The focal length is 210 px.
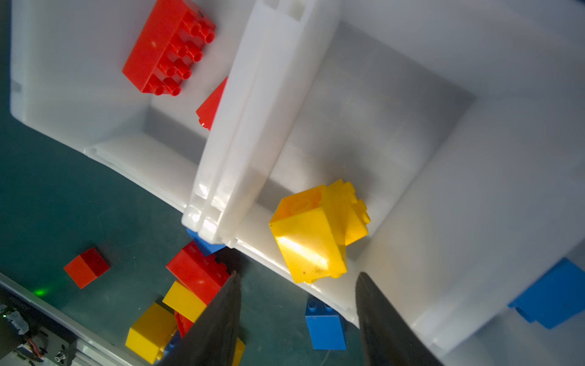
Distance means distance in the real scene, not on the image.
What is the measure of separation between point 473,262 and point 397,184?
0.077 metres

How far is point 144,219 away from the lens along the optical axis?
221mm

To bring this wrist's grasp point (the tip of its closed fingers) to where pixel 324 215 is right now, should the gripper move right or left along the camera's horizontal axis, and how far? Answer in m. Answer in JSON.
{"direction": "right", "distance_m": 0.018}

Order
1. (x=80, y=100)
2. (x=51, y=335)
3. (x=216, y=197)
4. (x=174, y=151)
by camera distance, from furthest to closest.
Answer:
(x=51, y=335) → (x=174, y=151) → (x=80, y=100) → (x=216, y=197)

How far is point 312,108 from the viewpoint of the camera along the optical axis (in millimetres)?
155

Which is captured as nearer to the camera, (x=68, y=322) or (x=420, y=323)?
(x=420, y=323)

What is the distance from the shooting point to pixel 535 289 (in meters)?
0.126

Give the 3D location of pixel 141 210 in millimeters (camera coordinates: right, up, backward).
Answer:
(-162, -41, -219)

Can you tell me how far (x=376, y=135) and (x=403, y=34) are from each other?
2.36 inches

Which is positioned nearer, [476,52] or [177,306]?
[476,52]

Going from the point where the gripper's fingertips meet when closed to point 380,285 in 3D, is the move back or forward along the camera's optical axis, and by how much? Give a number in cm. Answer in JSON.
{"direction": "forward", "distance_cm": 3.7}

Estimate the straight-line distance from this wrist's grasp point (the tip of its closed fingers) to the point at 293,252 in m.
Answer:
0.023

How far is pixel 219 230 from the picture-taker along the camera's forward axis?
10.8 centimetres

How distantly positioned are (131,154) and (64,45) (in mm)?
73

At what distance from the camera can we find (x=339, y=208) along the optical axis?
137 mm

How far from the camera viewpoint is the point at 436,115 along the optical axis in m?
0.140

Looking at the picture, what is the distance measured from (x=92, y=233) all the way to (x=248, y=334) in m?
0.215

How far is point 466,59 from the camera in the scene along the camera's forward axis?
10.3cm

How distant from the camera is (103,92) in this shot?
136 millimetres

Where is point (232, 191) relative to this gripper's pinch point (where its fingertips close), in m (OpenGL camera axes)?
(-0.028, 0.041, -0.004)

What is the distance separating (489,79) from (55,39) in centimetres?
22.3

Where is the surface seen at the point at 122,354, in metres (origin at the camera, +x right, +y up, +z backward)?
(-0.249, -0.251, -0.298)

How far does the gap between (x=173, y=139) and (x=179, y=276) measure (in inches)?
4.55

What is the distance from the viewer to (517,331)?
15.6 centimetres

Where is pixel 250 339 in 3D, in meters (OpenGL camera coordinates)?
(-0.050, -0.183, -0.237)

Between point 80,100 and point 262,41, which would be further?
point 80,100

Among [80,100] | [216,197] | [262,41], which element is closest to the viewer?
[262,41]
